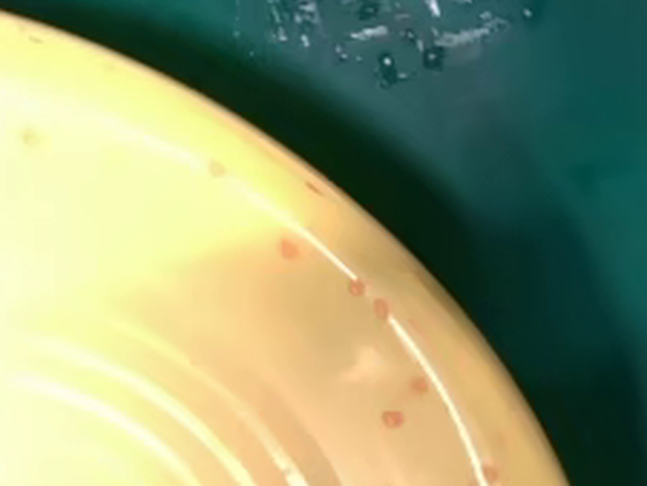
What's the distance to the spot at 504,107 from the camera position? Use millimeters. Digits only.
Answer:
122
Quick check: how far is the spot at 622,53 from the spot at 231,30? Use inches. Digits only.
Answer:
2.0
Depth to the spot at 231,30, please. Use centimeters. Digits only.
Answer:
12.9
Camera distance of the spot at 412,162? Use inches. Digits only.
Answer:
5.0
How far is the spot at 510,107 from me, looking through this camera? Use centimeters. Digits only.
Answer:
12.2
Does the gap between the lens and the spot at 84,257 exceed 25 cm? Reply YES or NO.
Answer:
NO
